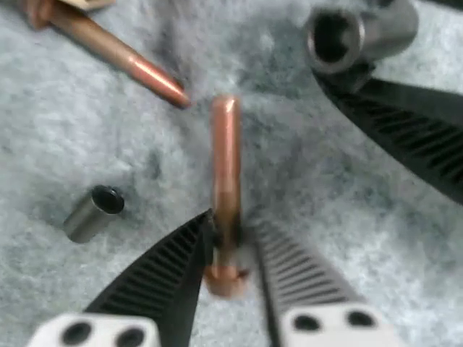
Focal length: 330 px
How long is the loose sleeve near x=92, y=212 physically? 38 millimeters
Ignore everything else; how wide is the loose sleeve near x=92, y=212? 18 millimeters
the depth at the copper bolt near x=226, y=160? 125 millimeters
